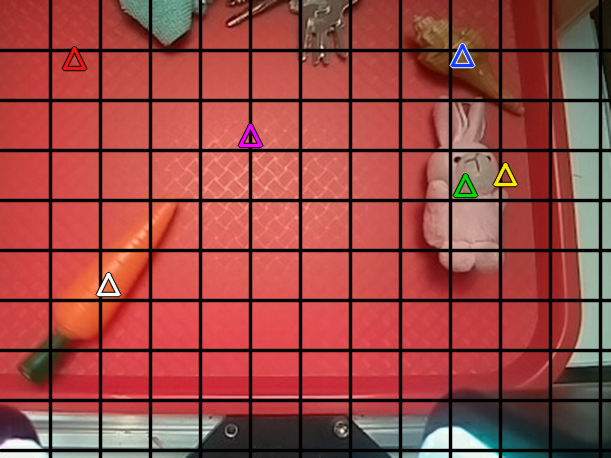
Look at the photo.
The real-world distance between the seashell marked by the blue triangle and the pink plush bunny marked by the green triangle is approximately 7.7 centimeters.
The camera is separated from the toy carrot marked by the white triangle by 26.7 centimeters.
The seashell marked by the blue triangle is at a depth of 31.0 centimeters.
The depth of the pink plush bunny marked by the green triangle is 30.0 centimeters.
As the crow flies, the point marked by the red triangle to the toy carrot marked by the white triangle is 14.8 centimeters.
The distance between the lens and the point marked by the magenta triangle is 30.7 centimeters.
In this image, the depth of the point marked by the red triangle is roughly 29.9 centimeters.
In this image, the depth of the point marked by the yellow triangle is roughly 32.4 centimeters.
